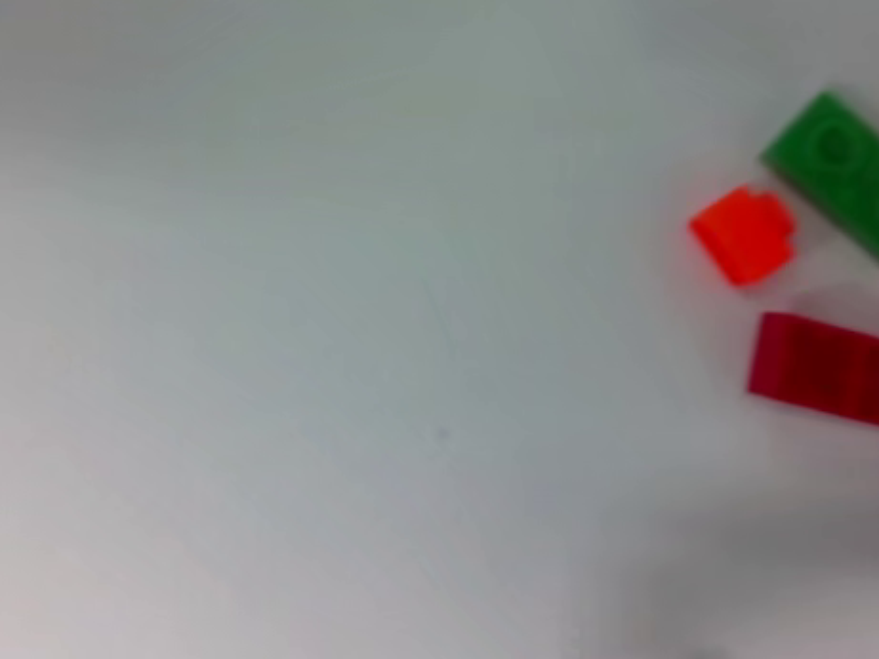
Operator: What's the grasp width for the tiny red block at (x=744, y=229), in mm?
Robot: 16 mm.
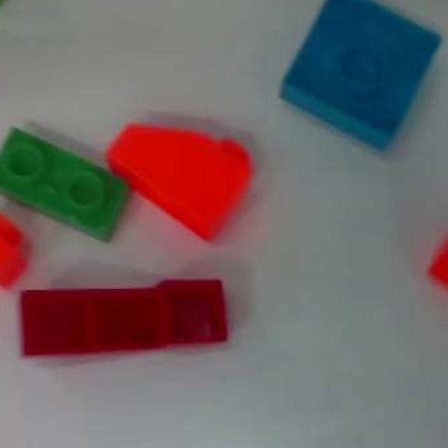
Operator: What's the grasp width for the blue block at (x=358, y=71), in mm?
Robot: 31 mm.
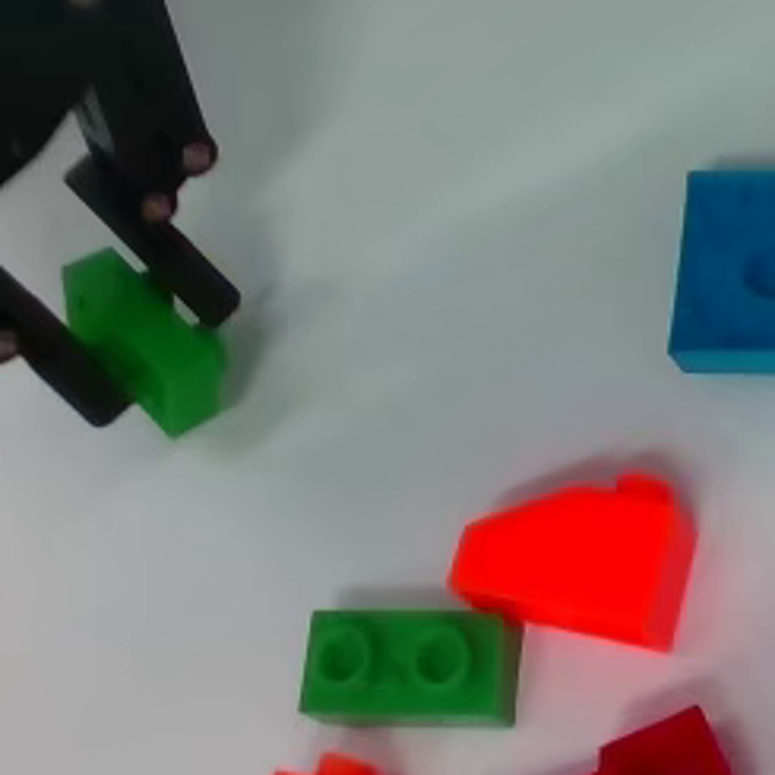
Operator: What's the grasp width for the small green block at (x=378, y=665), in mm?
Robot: 16 mm.
